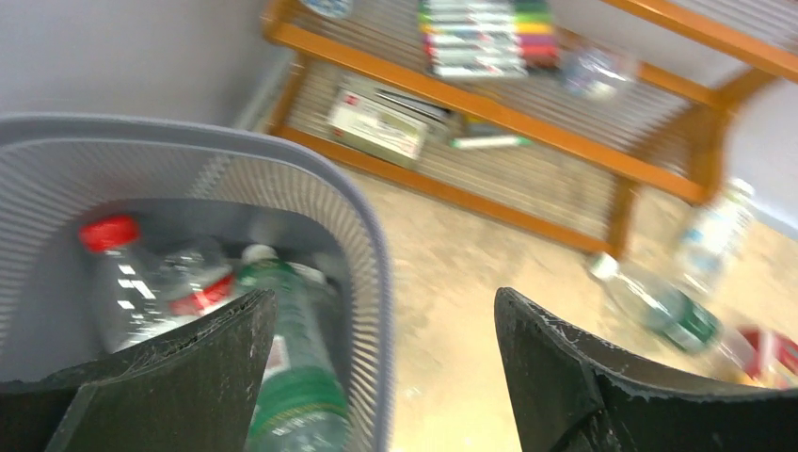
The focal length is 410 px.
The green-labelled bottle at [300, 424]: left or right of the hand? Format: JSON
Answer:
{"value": "left"}
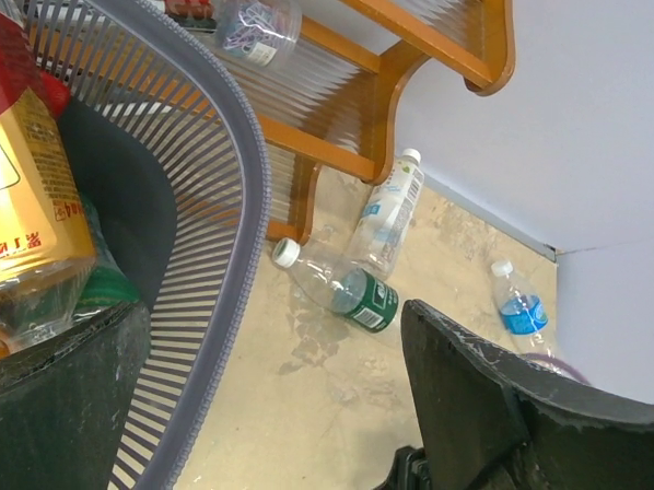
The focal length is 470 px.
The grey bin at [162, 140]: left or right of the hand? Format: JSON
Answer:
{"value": "left"}
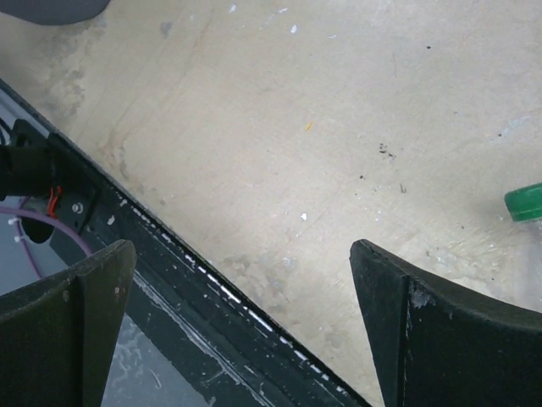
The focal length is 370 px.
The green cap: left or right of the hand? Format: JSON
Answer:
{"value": "right"}
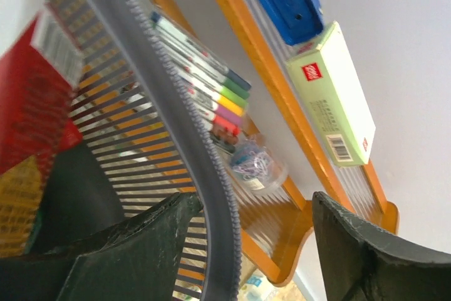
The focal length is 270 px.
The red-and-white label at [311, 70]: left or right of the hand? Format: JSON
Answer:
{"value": "right"}
